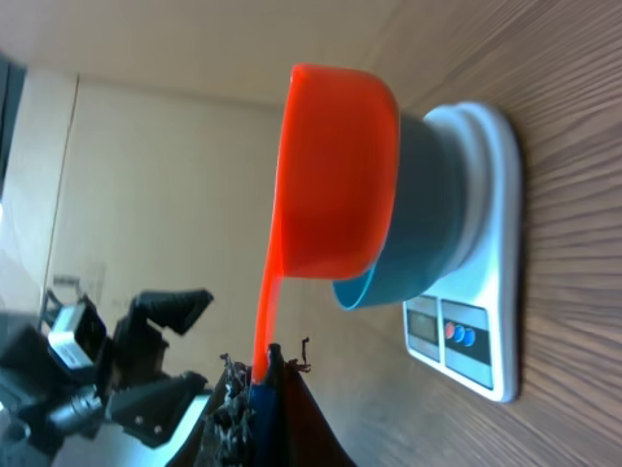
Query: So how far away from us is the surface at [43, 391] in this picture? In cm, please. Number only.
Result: 37.9
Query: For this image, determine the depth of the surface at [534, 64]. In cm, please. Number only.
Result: 30.7
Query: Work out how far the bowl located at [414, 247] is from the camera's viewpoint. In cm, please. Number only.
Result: 27.9
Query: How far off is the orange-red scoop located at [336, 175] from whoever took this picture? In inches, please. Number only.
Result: 4.0
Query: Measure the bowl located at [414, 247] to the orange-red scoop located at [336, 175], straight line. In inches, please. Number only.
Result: 7.4
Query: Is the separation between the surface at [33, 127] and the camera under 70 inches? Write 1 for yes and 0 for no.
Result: 1
